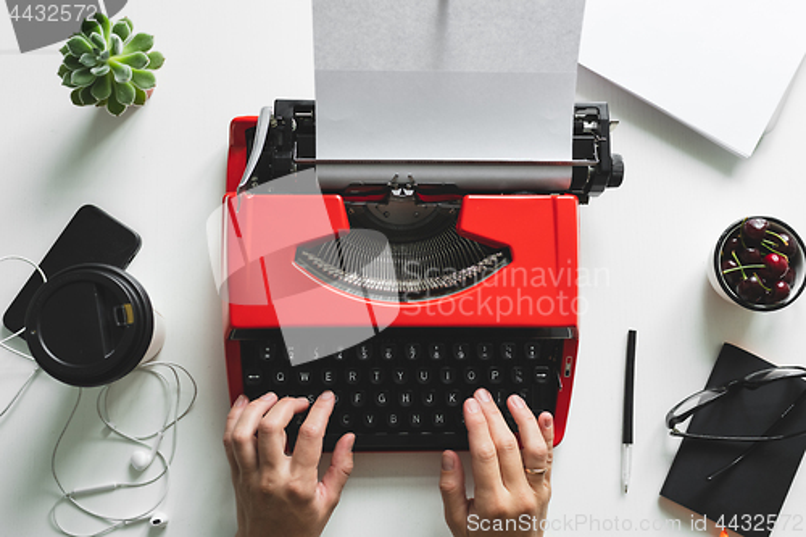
the paper coffee cup @ column 92, row 324 - width	9.1cm
the succulent plant @ column 110, row 65 grip opening	7.7cm
the white cable @ column 131, row 437 width across	10.2cm
max dimension of the black pen @ column 627, row 412	13.9cm
the succulent plant @ column 110, row 65 / the paper coffee cup @ column 92, row 324 distance	20.9cm
the typewriter black keyboard @ column 408, row 382 tip-to-tip length	24.9cm
